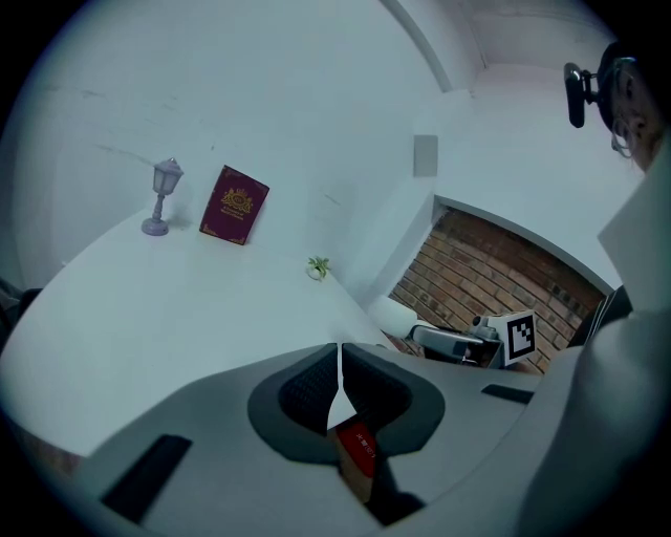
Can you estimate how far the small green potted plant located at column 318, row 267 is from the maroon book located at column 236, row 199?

14.3 inches.

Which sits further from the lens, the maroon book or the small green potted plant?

The small green potted plant.

